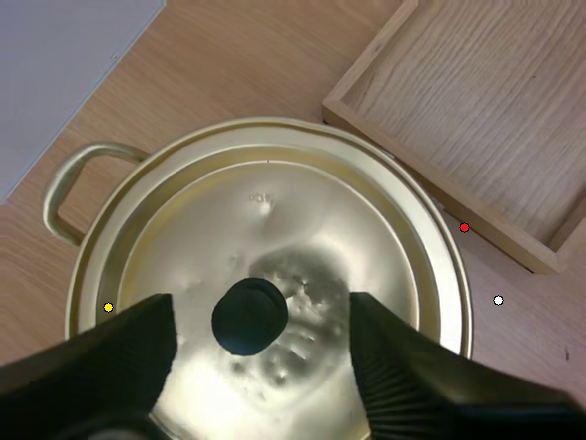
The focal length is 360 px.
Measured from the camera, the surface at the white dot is 8.2in away.
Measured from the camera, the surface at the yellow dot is 6.2in away.
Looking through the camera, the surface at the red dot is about 8.5in away.
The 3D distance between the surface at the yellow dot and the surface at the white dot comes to 8.2in.
